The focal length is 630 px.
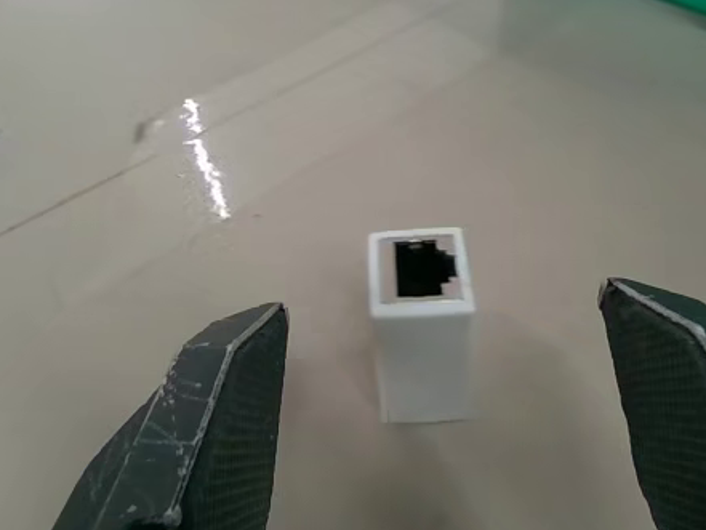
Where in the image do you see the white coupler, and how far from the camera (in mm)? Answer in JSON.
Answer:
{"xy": [423, 321], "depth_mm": 100}

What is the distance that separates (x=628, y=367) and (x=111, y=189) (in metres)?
0.144

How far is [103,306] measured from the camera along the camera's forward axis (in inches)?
5.83

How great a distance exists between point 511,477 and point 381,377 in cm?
2.8

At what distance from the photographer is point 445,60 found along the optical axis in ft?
0.702

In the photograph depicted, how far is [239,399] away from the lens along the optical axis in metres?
0.077

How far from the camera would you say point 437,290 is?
10.7cm

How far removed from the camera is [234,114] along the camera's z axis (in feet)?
0.663

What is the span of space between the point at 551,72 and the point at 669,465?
154 mm

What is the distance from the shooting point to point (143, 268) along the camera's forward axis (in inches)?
6.14

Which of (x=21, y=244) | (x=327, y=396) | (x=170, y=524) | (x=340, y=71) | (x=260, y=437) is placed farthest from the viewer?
(x=340, y=71)

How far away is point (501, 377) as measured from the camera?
0.120 m

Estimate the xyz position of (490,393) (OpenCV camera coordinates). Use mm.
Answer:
(26, 24, 118)

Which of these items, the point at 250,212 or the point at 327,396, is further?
the point at 250,212

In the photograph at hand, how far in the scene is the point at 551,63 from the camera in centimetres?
20.6

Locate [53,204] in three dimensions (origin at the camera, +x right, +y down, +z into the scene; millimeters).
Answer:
(-81, -17, 177)

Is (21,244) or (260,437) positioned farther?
(21,244)
